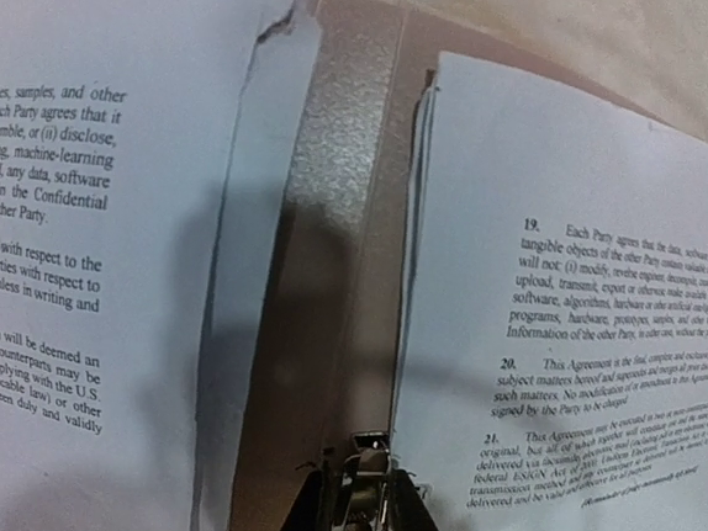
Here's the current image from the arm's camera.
From this vantage point, how far off is the files located at 572,286, in centimetres? Answer in a sentence.
The range from the camera to the files located at 572,286 is 9.9 cm.

Give me the depth of the metal clip located at 370,465. (Unit: centimetres) Answer in a sentence.
The estimated depth of the metal clip located at 370,465 from the camera is 9.0 cm.

What distance is the spot at pixel 368,407 from the camera at, in centimetres? Answer in a sentence.
The z-distance from the camera to the spot at pixel 368,407 is 9.1 cm.

How far away does the spot at pixel 672,57 sit from the point where this was shot, in centimetres? Answer in a sentence.
In this image, the depth of the spot at pixel 672,57 is roughly 10.1 cm.

How long would a straight line from the files located at 572,286 to the metal clip located at 370,465 be, in centimetres? Answer in a sentence.
A straight line from the files located at 572,286 to the metal clip located at 370,465 would be 6.7 cm long.

So which is further, the spot at pixel 662,121 or the spot at pixel 175,150? Answer in a sentence.
For the spot at pixel 662,121 versus the spot at pixel 175,150, the deeper object is the spot at pixel 662,121.

